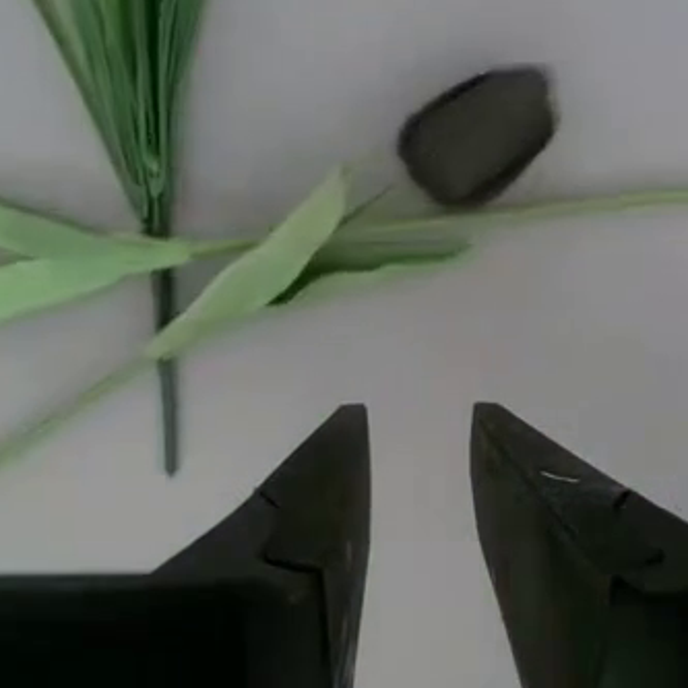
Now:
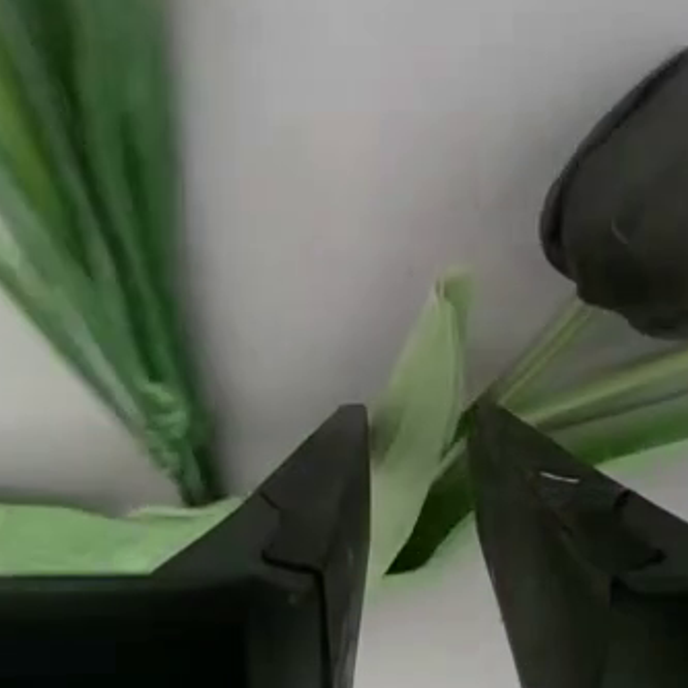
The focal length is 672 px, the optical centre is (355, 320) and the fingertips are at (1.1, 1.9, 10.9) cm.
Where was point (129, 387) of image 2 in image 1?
[127, 153]
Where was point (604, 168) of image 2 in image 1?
[433, 122]
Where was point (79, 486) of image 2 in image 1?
[71, 197]
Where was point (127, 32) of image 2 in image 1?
out of view
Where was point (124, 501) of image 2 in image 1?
[107, 225]
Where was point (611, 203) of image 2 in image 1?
[432, 139]
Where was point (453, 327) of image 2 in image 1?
[343, 192]
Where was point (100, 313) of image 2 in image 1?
[129, 102]
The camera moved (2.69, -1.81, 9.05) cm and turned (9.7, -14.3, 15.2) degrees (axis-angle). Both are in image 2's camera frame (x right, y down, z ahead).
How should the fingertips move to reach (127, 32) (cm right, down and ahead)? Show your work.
Match in image 1: out of view, so can't triangulate
Depth ≈ 11.0 cm
Right of the camera = (x − centre x) × depth ÷ focal length = (127 − 355) × 11.0 ÷ 672 = -3.7 cm
Down from the camera = (y − centre y) × depth ÷ focal length = (32 − 320) × 11.0 ÷ 672 = -4.7 cm
Offset = (right, down, depth) − fingertips = (-3.7, -4.7, 11.0) − (1.1, 1.9, 10.9) = (-4.8, -6.6, 0.1) cm
Between the fingers? no
